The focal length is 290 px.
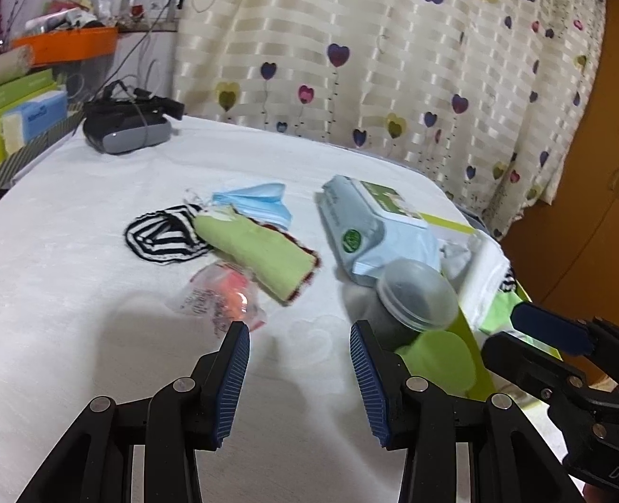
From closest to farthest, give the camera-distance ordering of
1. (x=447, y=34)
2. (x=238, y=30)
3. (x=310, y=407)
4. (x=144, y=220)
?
(x=310, y=407), (x=144, y=220), (x=238, y=30), (x=447, y=34)

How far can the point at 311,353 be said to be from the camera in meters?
0.21

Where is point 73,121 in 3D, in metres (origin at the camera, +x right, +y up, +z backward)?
(-0.457, 0.257, -0.386)

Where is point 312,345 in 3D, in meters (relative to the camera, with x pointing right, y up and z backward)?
(0.002, -0.072, -0.215)

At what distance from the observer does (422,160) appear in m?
0.84

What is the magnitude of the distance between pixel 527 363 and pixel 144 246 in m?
0.28

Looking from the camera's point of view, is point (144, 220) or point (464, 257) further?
point (464, 257)

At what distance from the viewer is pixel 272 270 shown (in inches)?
8.67

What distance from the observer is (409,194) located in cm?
51.3

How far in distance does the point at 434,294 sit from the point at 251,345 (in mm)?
145

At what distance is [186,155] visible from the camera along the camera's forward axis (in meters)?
0.39

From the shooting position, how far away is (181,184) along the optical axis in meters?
0.33

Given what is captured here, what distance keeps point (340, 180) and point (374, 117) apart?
19.55 inches

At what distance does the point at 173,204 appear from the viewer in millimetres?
296

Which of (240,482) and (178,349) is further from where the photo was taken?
(178,349)

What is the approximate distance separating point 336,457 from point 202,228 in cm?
20.2

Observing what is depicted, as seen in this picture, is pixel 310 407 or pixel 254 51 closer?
pixel 310 407

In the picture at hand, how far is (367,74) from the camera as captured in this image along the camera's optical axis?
615mm

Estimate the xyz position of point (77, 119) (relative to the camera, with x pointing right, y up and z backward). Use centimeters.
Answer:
(-45.9, 26.6, -39.8)

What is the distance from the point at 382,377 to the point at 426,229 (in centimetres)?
22.4

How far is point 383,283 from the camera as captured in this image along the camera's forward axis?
0.681ft

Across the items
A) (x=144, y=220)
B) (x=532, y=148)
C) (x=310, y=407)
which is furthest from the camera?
(x=532, y=148)

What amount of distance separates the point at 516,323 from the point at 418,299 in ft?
0.26
